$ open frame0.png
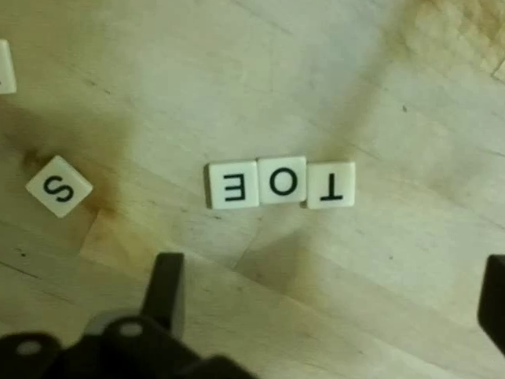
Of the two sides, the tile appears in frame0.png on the left.
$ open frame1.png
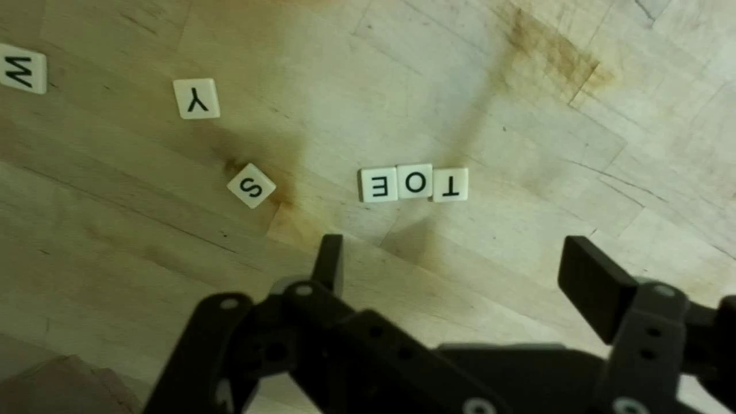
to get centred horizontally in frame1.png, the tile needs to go right.
